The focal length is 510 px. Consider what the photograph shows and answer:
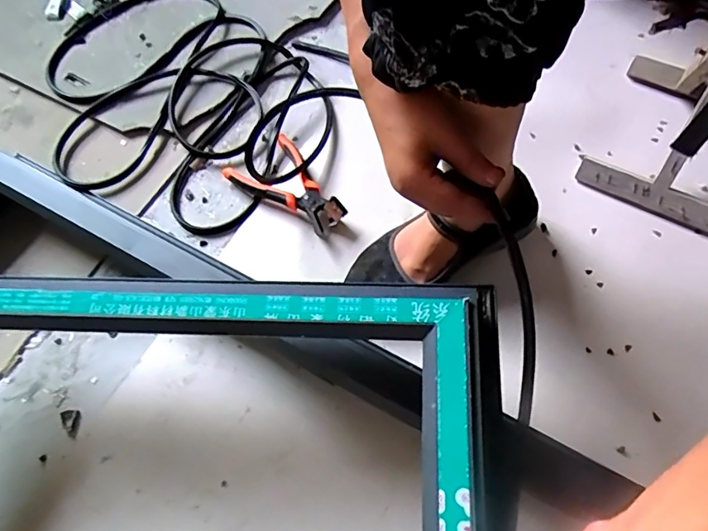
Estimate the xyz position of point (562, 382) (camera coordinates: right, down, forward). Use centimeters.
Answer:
(22.4, 12.6, 54.1)

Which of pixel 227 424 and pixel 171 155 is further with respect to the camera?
pixel 171 155

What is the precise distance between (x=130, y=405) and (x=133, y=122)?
38.7 centimetres

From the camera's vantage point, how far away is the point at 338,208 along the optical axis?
624 mm

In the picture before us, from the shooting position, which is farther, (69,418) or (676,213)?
(676,213)

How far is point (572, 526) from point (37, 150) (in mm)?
765

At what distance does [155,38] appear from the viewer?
815 mm

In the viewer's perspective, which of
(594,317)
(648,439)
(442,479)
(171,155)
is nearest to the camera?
(442,479)

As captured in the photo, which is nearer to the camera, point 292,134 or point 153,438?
point 153,438

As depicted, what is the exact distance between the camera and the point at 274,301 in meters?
0.41

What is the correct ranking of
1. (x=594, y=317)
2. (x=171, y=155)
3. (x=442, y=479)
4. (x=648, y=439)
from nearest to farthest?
(x=442, y=479) < (x=648, y=439) < (x=594, y=317) < (x=171, y=155)

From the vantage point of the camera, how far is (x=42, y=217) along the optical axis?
0.71 m

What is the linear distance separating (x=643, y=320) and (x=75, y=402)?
64.2cm

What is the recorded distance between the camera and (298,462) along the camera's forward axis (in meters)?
0.52

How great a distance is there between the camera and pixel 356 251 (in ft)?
2.06

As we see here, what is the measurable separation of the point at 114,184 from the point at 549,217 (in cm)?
56.7

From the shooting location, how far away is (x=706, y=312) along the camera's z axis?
1.899 ft

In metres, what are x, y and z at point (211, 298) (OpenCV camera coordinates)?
(-0.115, 0.027, 0.417)

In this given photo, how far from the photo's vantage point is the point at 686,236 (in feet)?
2.02

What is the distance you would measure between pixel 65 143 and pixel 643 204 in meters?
0.77

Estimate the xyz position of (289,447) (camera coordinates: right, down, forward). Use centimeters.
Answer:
(-6.6, 18.8, 52.7)

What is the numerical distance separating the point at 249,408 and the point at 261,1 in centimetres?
66.1

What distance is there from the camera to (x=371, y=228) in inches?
25.45
